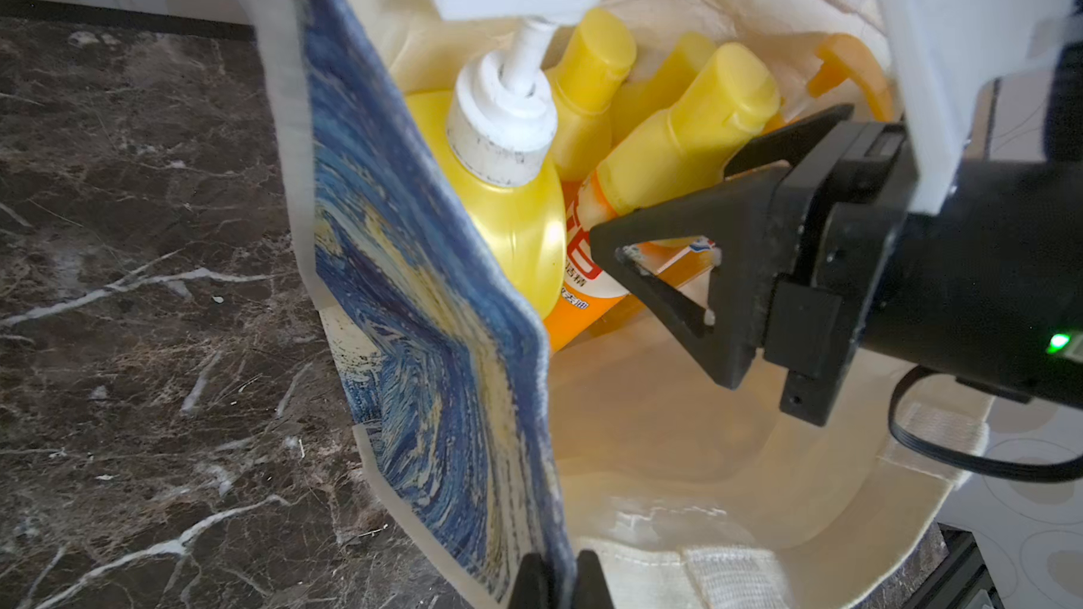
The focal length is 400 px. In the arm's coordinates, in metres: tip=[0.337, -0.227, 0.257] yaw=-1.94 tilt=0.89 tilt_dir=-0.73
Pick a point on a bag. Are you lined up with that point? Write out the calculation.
Bag: pixel (485, 491)
Where the gripper would land if it went straight down: (430, 523)
Error right in the image ~ -0.014 m (measured in the arm's xy plane; from this camera angle, the point appears right of the landing spot)
Error up in the image ~ 0.018 m
Image right, in the arm's axes = (cos(yaw), sin(yaw)) = (cos(-1.94), sin(-1.94)) = (-0.361, -0.933)
Image up, in the arm's axes = (-sin(yaw), cos(yaw)) = (0.933, -0.361)
Move = error right * image right + error up * image up = -0.014 * (-0.361, -0.933) + 0.018 * (0.933, -0.361) = (0.022, 0.007) m
Target = tip + move = (0.337, -0.227) + (0.022, 0.007) = (0.359, -0.220) m
Distance to move = sqrt(0.022**2 + 0.007**2) = 0.023 m
Lined up (within 0.02 m)? 0.023 >= 0.02, so no
